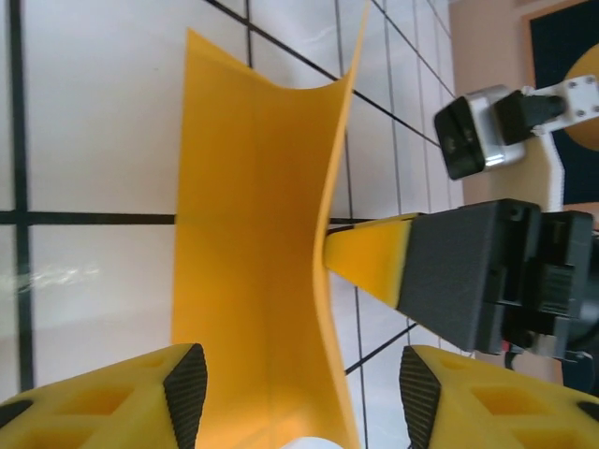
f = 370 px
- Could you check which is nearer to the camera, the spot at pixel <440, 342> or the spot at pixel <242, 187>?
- The spot at pixel <242, 187>
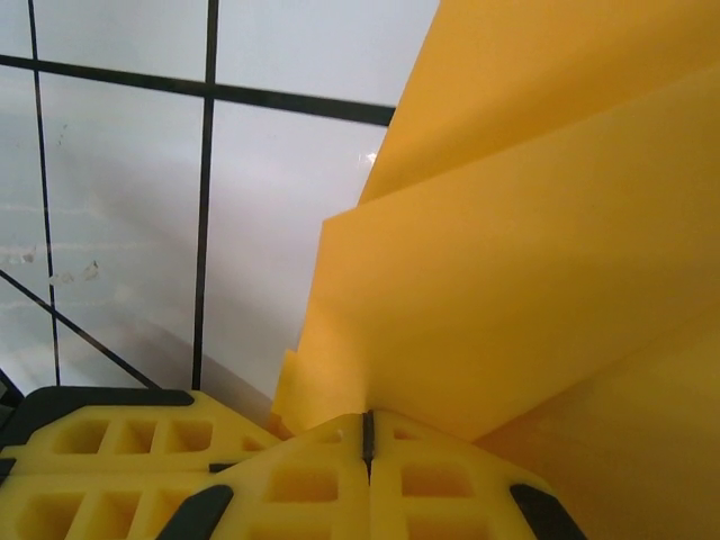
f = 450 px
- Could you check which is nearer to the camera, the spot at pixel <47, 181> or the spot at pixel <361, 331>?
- The spot at pixel <361, 331>
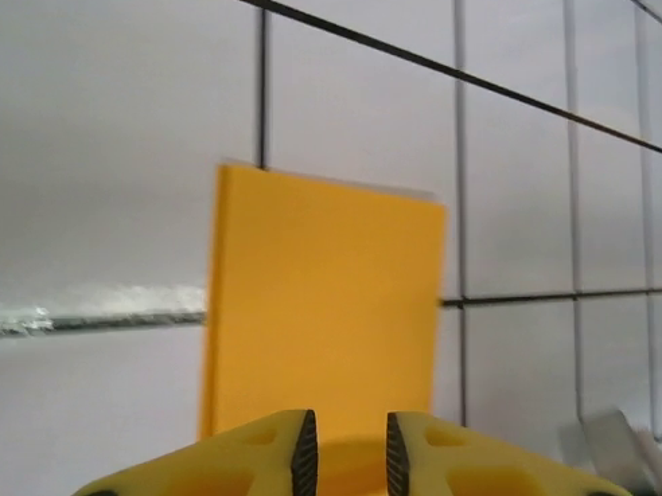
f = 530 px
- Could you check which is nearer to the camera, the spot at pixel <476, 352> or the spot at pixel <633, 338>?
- The spot at pixel <476, 352>
